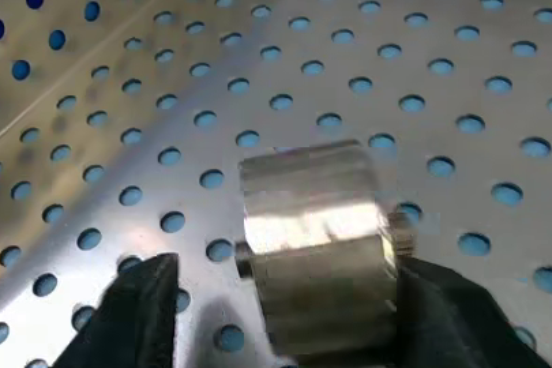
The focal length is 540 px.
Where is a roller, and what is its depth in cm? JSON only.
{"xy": [316, 246], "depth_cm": 8.9}
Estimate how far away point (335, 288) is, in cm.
9.0
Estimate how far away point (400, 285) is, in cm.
9.9
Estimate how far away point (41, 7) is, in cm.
15.5
